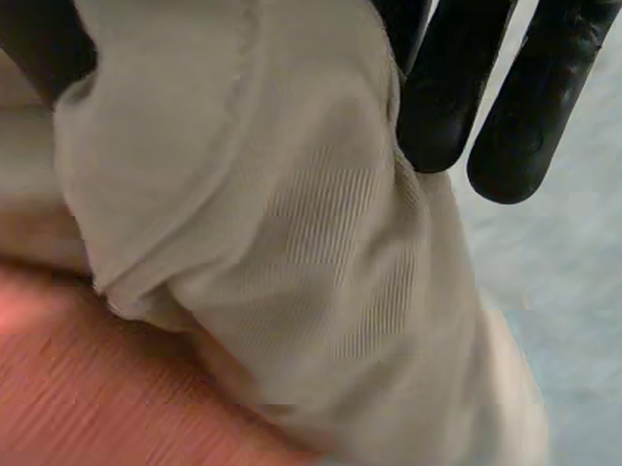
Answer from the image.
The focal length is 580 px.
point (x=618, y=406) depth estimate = 57 cm
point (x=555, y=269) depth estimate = 56 cm
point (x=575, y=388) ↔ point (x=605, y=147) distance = 24 cm
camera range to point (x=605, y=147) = 52 cm
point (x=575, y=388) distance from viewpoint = 57 cm
